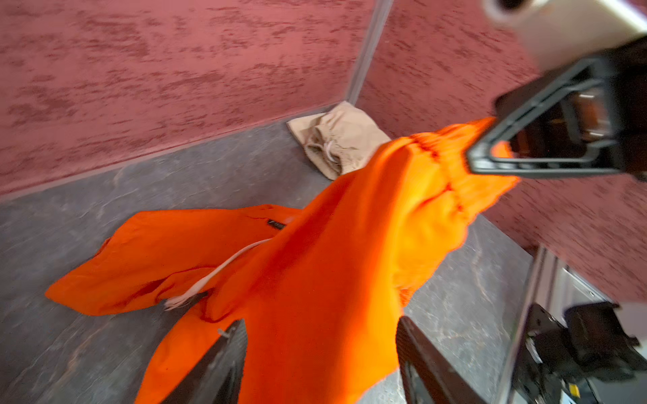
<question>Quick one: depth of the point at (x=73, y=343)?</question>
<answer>The point at (x=73, y=343) lies at roughly 27.8 cm from the camera.</answer>
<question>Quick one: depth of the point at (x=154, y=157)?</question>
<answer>The point at (x=154, y=157) lies at roughly 46.7 cm from the camera.</answer>
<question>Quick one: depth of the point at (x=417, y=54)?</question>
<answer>The point at (x=417, y=54) lies at roughly 66.3 cm from the camera.</answer>
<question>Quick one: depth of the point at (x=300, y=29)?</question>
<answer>The point at (x=300, y=29) lies at roughly 54.0 cm from the camera.</answer>
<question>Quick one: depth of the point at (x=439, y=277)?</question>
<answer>The point at (x=439, y=277) lies at roughly 47.7 cm from the camera.</answer>
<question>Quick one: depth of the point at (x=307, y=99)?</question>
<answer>The point at (x=307, y=99) lies at roughly 72.3 cm from the camera.</answer>
